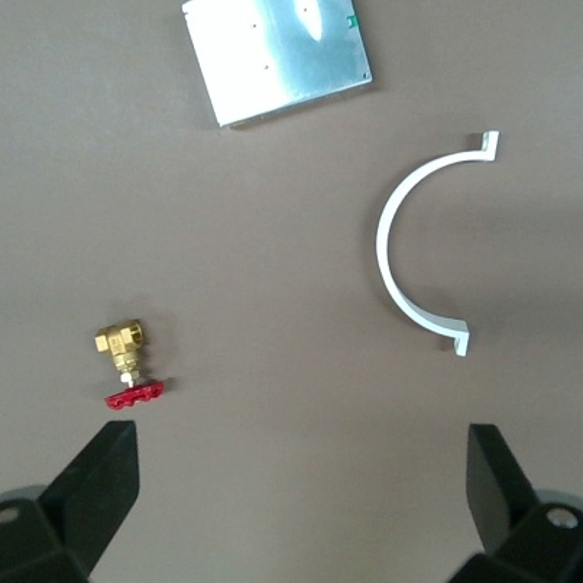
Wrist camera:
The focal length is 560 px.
In the gripper's forward direction, the gap from the tips to the white curved strip @ column 453, row 329 measures 33.5 cm.
Compared with the fingertips, the white curved strip @ column 453, row 329 sits off to the side by 11.3 cm right.
